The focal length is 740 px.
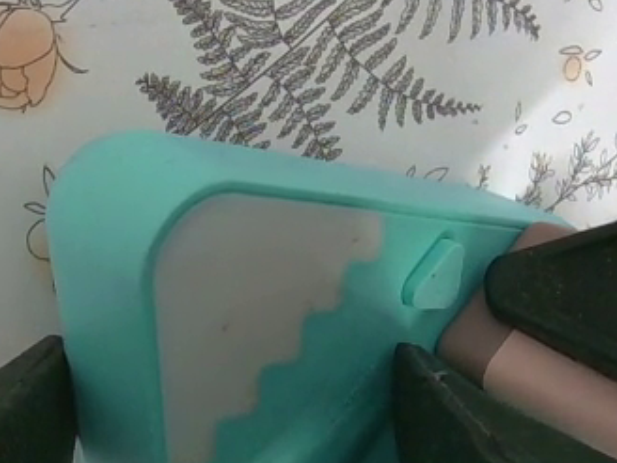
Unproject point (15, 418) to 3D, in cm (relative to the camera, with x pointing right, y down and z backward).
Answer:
(-4.3, 2.7, -10.3)

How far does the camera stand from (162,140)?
131 mm

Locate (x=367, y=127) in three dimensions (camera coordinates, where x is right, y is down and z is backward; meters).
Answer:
(0.014, -0.026, -0.186)

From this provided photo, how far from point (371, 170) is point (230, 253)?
0.076 meters

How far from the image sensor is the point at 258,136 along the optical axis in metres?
0.168

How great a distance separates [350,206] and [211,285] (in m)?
0.030

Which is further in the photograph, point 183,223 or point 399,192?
point 399,192

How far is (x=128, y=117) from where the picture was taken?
14.8 cm

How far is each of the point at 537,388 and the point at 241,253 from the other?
0.074 metres

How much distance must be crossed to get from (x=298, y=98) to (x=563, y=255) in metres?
0.067

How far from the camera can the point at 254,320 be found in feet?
0.403

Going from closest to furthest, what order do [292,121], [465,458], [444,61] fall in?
[465,458], [292,121], [444,61]

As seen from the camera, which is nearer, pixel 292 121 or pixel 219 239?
pixel 219 239

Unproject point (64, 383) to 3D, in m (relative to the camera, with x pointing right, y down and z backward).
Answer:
(-0.045, 0.028, -0.130)

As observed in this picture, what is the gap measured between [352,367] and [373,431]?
0.020 meters

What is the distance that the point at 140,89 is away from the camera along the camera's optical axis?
148 mm

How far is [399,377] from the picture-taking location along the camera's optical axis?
0.138 meters

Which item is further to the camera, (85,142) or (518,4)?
(518,4)

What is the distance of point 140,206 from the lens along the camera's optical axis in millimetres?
109

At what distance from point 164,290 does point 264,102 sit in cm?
7.0

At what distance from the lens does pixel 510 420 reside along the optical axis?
0.101 meters

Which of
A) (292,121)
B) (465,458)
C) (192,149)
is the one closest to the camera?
(465,458)

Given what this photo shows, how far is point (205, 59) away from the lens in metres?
0.156
